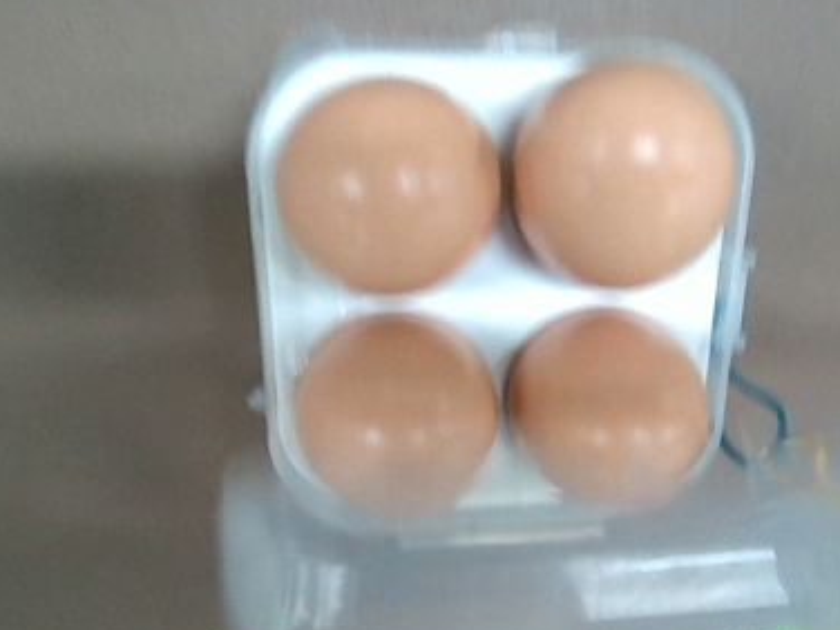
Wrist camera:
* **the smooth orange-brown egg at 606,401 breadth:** 4.4 cm
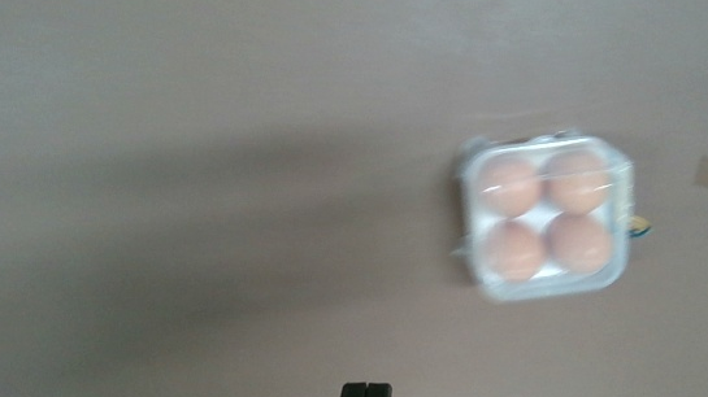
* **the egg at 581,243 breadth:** 4.3 cm
